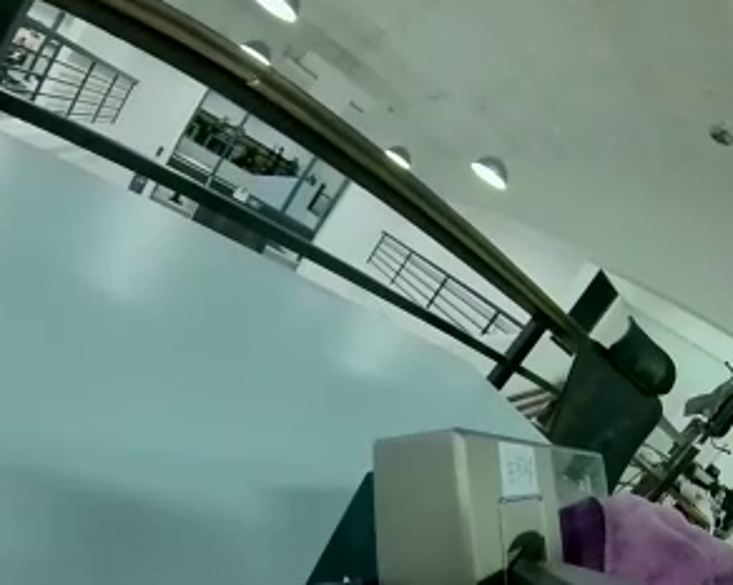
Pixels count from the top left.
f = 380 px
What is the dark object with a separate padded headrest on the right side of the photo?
It is an office chair.
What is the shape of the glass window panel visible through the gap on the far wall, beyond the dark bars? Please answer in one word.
Rectangular
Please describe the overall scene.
The photo shows a tilted view of a bright indoor space with white walls and several lights on the ceiling. A large, smooth, pale blue-green surface fills the lower left, with dark bars running diagonally above it. Metal railings and a large window appear in the background, while furniture and equipment stand on the right.
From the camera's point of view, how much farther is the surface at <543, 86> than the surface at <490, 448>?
3.63 m.
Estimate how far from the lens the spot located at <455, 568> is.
0.08 m.
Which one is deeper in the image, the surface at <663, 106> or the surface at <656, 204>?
The surface at <656, 204>.
